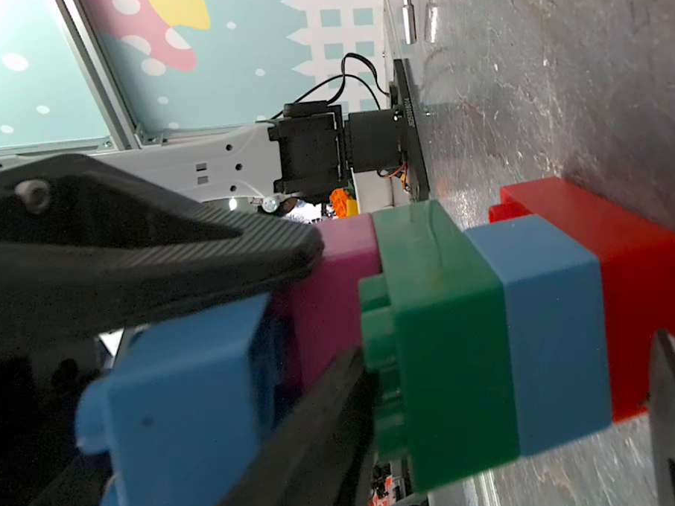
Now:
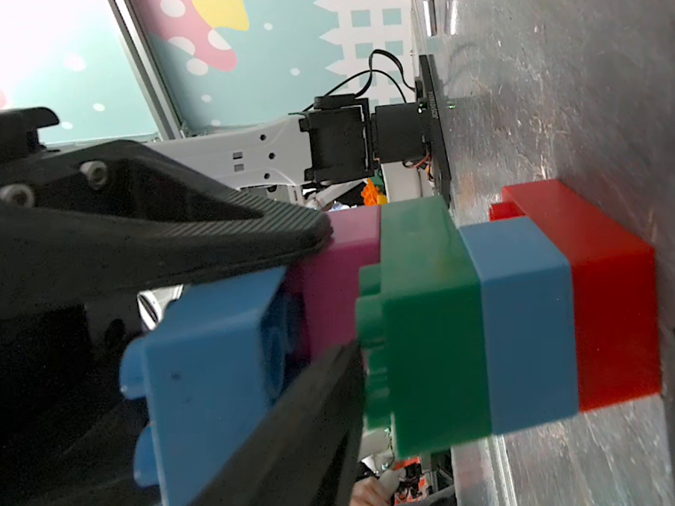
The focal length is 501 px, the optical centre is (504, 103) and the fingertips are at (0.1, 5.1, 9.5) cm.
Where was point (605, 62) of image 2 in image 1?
[639, 117]
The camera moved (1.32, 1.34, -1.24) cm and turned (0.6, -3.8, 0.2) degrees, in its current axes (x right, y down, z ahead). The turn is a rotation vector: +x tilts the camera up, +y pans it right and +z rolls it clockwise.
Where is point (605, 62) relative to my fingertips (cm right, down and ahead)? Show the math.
In image 1: (639, 117)
Lens distortion: small
Corrected for the turn = (639, 117) rotated by (-0.6, 3.8, -0.2) degrees = (675, 122)
Shift in x = 675 − 605 = 70 px
Pixels from centre = 675 − 504 = 171 px
Depth = (focal length × move right − pixels from centre × move ahead) ÷ shift = (501 × 1.32 − 171 × (-1.24)) ÷ 70 = (661.32 − (-212.04)) ÷ 70 = 873.36 ÷ 70 = 12.5 cm
Right of the camera = (x − centre x) × depth ÷ focal length = (605 − 504) × 12.5 ÷ 501 = 2.5 cm
Down from the camera = (y − centre y) × depth ÷ focal length = (62 − 103) × 12.5 ÷ 501 = -1.0 cm
Offset = (right, down, depth) − fingertips = (2.5, -1.0, 12.5) − (0.1, 5.1, 9.5) = (2.4, -6.1, 3.0) cm
If I closed now, would that point be between the fingertips? no
